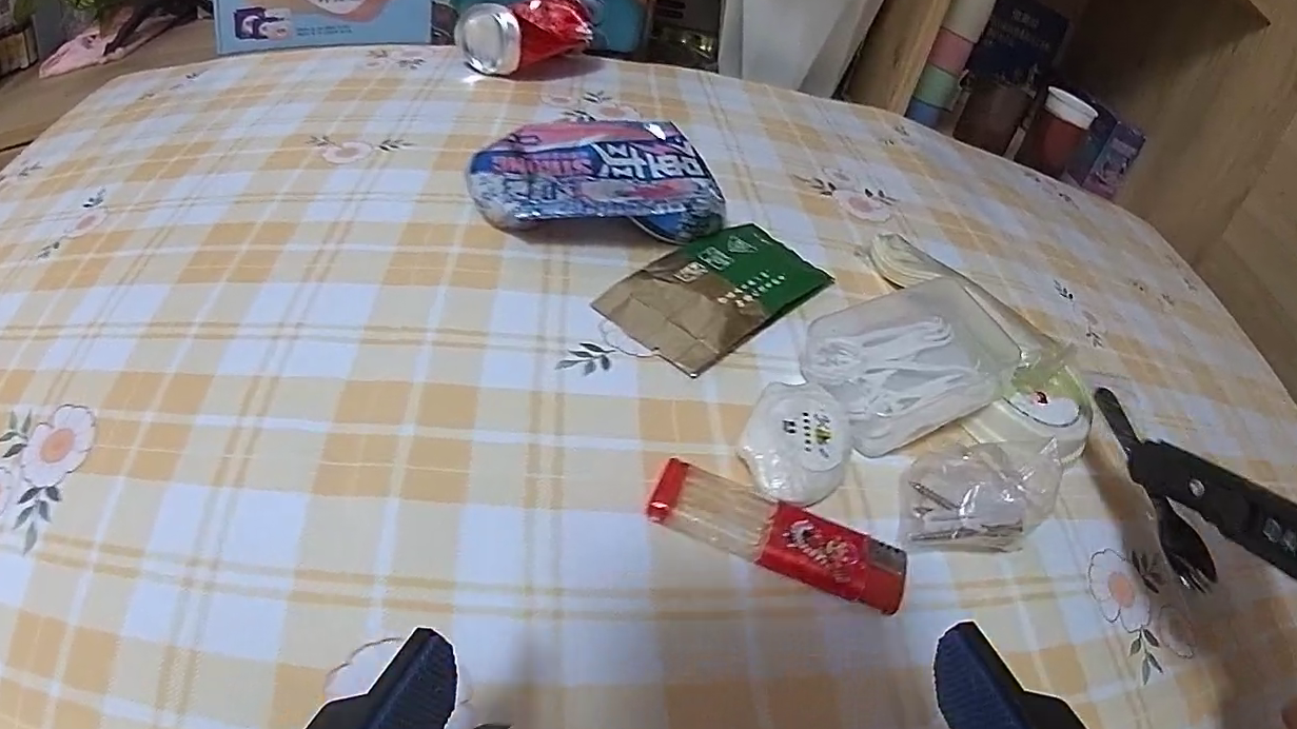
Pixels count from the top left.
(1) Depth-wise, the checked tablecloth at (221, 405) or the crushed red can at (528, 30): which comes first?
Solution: The checked tablecloth, it seems.
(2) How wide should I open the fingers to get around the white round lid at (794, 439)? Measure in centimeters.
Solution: Roughly 3.8 cm.
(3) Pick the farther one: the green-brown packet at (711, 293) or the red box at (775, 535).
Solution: The green-brown packet is the farther one.
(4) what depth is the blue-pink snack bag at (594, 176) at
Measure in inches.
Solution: About 11.2 in.
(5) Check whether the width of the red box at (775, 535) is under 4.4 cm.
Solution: Yes.
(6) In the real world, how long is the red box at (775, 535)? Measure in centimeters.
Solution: I'd guess 8.4 cm.
